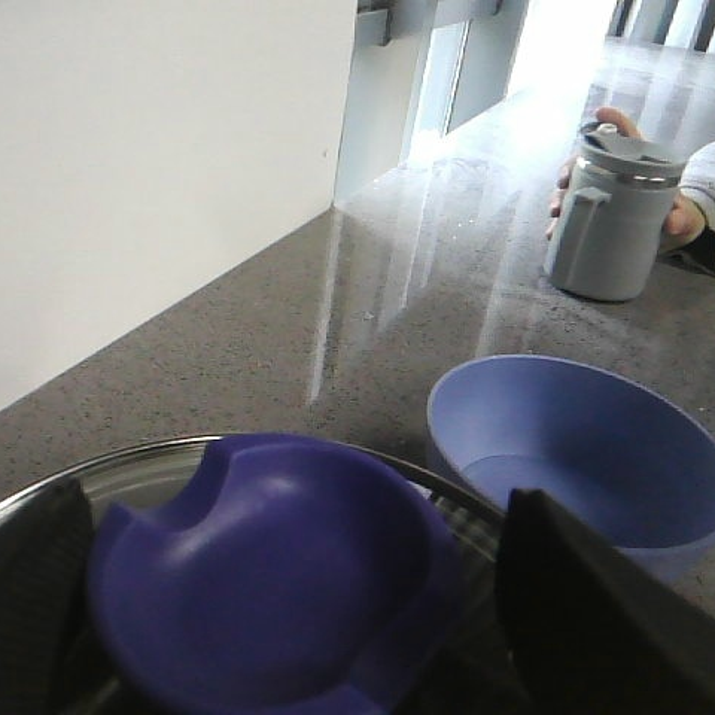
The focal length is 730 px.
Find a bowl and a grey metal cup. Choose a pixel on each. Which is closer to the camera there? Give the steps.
Bowl: pixel (565, 428), depth ~ 43.0 cm
Grey metal cup: pixel (618, 201), depth ~ 58.8 cm
Compare the depths: 43.0 < 58.8
Answer: bowl
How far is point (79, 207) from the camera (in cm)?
43.4
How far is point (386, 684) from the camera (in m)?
0.104
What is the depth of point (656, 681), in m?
0.072
